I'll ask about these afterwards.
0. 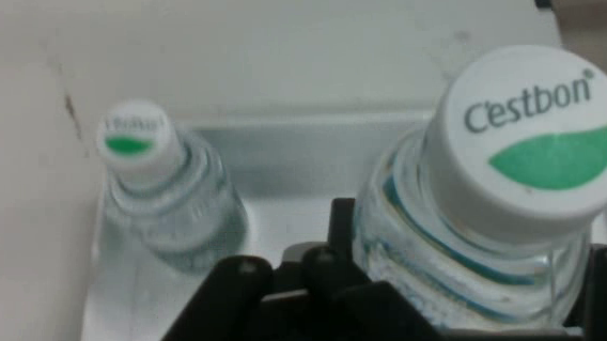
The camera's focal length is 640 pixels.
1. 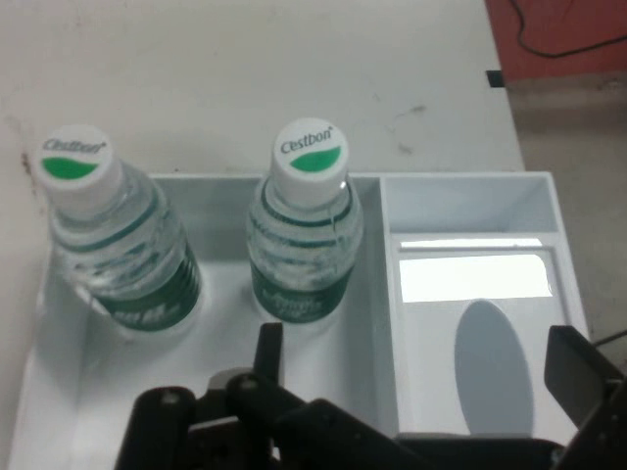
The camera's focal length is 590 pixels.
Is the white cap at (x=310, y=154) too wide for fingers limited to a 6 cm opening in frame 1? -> nope
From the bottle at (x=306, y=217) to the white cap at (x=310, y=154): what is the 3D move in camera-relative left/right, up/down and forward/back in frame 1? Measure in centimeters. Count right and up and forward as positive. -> (0.2, 2.5, -2.6)
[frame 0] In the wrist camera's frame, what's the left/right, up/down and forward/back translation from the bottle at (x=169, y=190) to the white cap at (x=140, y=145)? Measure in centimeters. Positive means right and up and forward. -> (-0.5, 2.2, -2.9)
